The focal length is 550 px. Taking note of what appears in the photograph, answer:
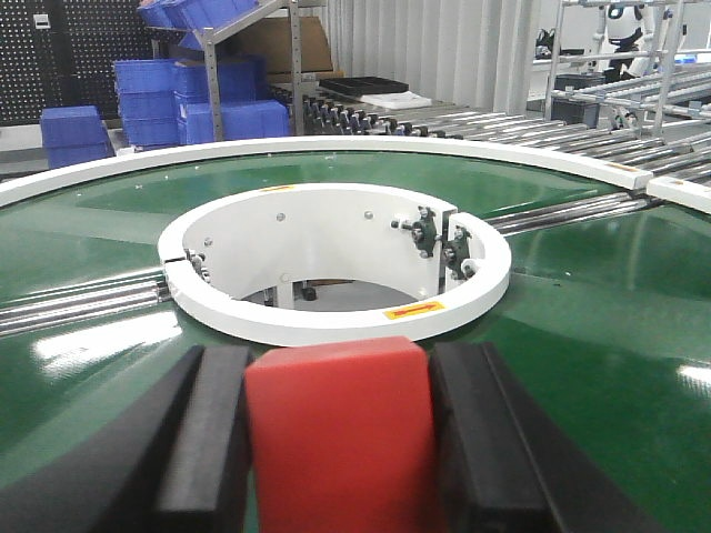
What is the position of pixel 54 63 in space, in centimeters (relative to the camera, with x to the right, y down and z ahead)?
(-207.6, -129.8, 398.8)

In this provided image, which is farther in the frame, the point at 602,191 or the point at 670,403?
the point at 602,191

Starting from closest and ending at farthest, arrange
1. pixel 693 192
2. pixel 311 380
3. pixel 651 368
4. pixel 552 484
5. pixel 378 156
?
pixel 552 484, pixel 311 380, pixel 651 368, pixel 693 192, pixel 378 156

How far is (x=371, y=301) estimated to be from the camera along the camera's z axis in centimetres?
126.2

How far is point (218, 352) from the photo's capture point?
111 mm

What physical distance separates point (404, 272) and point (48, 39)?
3821mm

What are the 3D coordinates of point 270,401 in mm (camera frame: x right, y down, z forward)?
(-13, 29, 102)

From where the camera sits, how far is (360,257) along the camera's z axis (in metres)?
1.275

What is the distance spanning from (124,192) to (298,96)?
138.9 centimetres

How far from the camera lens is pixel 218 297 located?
2.481 feet

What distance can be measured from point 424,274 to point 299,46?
169.4cm

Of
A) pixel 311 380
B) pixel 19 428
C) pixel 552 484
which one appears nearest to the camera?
pixel 552 484

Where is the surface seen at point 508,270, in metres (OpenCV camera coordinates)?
(0.248, 0.041, 0.824)

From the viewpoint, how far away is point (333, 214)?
1257 mm

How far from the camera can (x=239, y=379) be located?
0.335 feet

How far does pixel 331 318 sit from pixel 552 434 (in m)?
0.613

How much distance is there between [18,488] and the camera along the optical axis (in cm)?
7.1

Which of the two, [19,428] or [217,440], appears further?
[19,428]

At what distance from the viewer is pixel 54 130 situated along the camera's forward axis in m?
3.431

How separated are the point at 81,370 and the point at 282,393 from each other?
0.664m

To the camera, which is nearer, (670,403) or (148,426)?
(148,426)

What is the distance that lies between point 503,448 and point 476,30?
2975 millimetres

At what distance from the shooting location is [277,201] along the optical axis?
4.024ft
